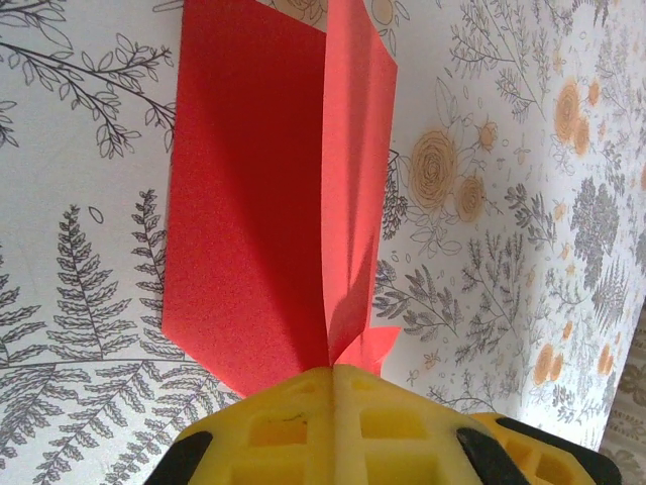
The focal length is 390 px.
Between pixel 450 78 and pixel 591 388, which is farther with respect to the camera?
pixel 591 388

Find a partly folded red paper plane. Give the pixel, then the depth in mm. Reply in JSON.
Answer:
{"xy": [252, 202], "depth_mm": 136}

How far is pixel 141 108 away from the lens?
10.9 centimetres

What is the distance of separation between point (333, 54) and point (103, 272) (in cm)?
10.1

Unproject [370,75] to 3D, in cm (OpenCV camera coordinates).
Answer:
(1.7, -6.6, 15.4)

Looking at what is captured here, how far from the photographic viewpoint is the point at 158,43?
11.0 cm

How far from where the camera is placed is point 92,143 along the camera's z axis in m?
0.10

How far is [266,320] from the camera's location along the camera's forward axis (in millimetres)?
147

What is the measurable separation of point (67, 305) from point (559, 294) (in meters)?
0.38

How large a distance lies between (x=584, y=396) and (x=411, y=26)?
49.7cm

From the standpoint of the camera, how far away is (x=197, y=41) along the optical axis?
116 millimetres

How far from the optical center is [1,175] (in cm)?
9.3

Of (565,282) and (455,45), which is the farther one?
(565,282)

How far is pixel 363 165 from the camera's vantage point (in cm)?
16.2

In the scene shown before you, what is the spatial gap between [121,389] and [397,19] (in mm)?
175

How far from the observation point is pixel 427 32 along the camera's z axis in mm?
181

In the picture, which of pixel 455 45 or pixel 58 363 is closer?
pixel 58 363

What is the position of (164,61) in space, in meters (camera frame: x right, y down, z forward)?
(-0.046, -0.052, 0.111)
